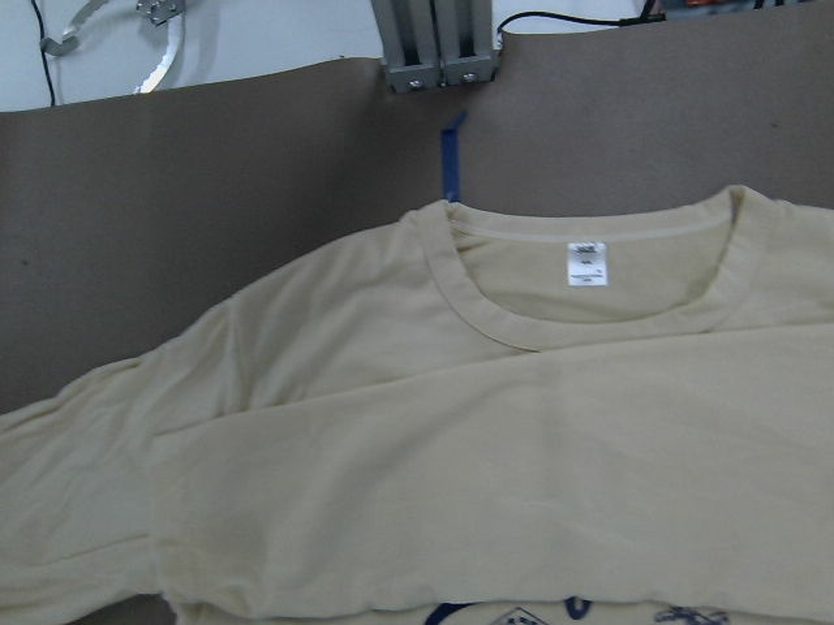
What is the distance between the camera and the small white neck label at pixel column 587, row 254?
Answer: Approximately 33.8 cm
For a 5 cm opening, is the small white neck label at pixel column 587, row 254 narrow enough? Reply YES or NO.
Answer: YES
